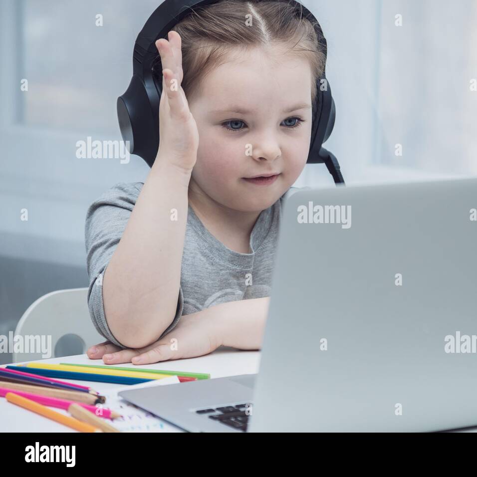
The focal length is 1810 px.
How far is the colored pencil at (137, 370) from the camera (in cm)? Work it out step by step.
Opposite edges: (60, 363), (210, 377)
True size across the view ≈ 16.0 cm
Size in pixels = sqrt((210 - 60)^2 + (377 - 363)^2) = 151 px
Depth = focal length * true size / size in pixels = 1810 * 16.0 / 151 = 191.8 cm
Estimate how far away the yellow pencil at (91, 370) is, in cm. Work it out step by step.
Opposite edges: (29, 363), (172, 377)
True size across the view ≈ 15.3 cm
Size in pixels = sqrt((172 - 29)^2 + (377 - 363)^2) = 144 px
Depth = focal length * true size / size in pixels = 1810 * 15.3 / 144 = 192.3 cm
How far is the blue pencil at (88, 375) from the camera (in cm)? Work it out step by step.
Opposite edges: (6, 368), (152, 381)
True size across the view ≈ 15.4 cm
Size in pixels = sqrt((152 - 6)^2 + (381 - 368)^2) = 147 px
Depth = focal length * true size / size in pixels = 1810 * 15.4 / 147 = 189.6 cm
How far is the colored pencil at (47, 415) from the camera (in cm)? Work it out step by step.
Opposite edges: (5, 396), (94, 432)
True size across the view ≈ 9.4 cm
Size in pixels = sqrt((94 - 5)^2 + (432 - 396)^2) = 96 px
Depth = focal length * true size / size in pixels = 1810 * 9.4 / 96 = 177.2 cm
